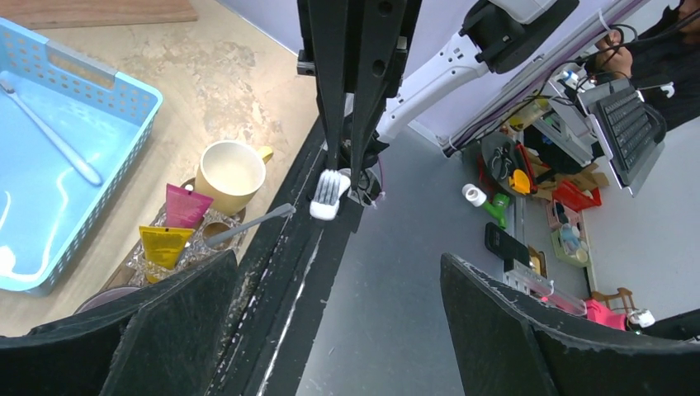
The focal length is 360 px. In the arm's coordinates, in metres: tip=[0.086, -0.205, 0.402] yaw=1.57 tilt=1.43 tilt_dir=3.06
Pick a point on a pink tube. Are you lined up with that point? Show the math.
Pink tube: at (188, 204)
Going straight down, the gripper lands at: (189, 367)
Error right in the picture ≈ -0.056 m
Error up in the picture ≈ 0.134 m
Picture right, in the arm's axes = (cos(yaw), sin(yaw)) = (cos(1.57), sin(1.57)) = (0.001, 1.000)
Picture up, in the arm's axes = (-sin(yaw), cos(yaw)) = (-1.000, 0.001)
Move = error right × picture right + error up × picture up = -0.056 × (0.001, 1.000) + 0.134 × (-1.000, 0.001) = (-0.134, -0.056) m
New position = tip + move = (0.086, -0.205) + (-0.134, -0.056) = (-0.048, -0.261) m
Distance to move = √((-0.134)² + (-0.056)²) = 0.145 m
Lined up (within 0.02 m)? 0.145 ≥ 0.02, so no
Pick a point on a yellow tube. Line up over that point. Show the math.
Yellow tube: at (163, 239)
Going straight down, the gripper lands at: (189, 367)
Error right in the picture ≈ -0.068 m
Error up in the picture ≈ 0.091 m
Picture right, in the arm's axes = (cos(yaw), sin(yaw)) = (cos(1.57), sin(1.57)) = (0.001, 1.000)
Picture up, in the arm's axes = (-sin(yaw), cos(yaw)) = (-1.000, 0.001)
Move = error right × picture right + error up × picture up = -0.068 × (0.001, 1.000) + 0.091 × (-1.000, 0.001) = (-0.091, -0.068) m
New position = tip + move = (0.086, -0.205) + (-0.091, -0.068) = (-0.005, -0.273) m
Distance to move = √((-0.091)² + (-0.068)²) = 0.114 m
Lined up before the move (within 0.02 m)? 0.114 ≥ 0.02, so no
